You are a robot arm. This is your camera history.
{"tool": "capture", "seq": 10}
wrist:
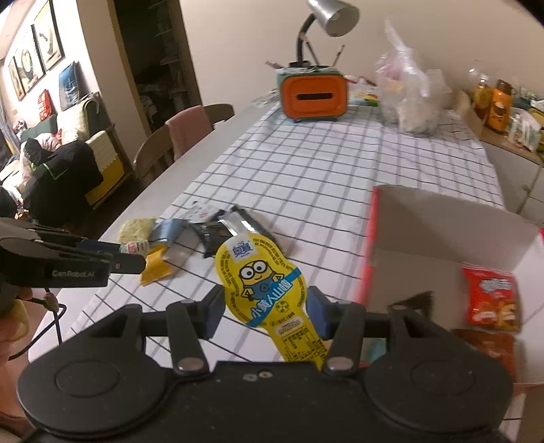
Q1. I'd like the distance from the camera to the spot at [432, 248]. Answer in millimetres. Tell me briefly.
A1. Roughly 305mm.

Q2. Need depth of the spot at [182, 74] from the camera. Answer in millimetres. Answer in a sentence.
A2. It's roughly 2547mm from the lens.

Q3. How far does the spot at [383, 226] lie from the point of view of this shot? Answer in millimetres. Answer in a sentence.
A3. The spot at [383, 226] sits about 316mm away.

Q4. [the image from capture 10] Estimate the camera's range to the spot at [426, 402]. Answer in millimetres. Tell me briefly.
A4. 37mm.

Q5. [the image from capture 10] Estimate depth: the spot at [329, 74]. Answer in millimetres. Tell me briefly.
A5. Depth: 560mm.

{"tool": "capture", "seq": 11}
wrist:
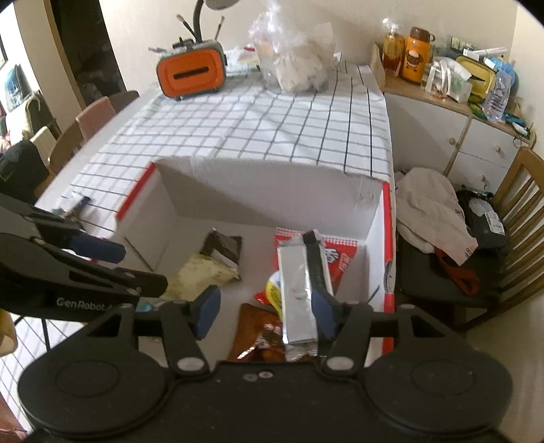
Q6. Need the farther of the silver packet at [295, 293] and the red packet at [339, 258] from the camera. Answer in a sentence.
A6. The red packet sits farther back.

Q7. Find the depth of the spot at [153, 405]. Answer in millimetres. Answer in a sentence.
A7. The spot at [153, 405] sits about 39mm away.

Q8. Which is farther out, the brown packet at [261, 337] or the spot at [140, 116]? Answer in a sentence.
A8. It would be the spot at [140, 116].

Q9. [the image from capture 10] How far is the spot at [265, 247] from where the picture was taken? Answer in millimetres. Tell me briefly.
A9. Approximately 158mm.

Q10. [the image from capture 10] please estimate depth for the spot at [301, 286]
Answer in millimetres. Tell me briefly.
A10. Somewhere near 145mm.

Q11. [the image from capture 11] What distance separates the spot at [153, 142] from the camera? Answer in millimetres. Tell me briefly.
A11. Looks like 514mm.

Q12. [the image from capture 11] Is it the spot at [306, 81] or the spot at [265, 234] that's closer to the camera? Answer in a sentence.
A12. Pretty sure it's the spot at [265, 234].

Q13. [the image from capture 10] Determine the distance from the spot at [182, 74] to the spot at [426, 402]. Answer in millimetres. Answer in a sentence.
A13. It comes to 3365mm.

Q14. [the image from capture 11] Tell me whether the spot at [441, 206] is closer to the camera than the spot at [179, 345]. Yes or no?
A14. no

